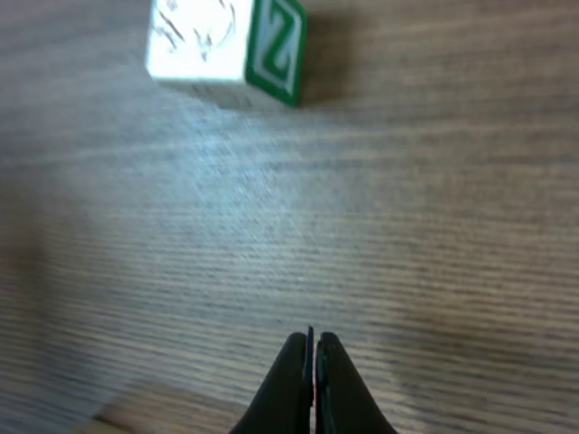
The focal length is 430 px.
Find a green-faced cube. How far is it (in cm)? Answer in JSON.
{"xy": [228, 16], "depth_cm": 10.3}
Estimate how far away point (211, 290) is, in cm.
13.8
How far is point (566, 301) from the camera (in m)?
0.101
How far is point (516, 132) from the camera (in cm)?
10.7
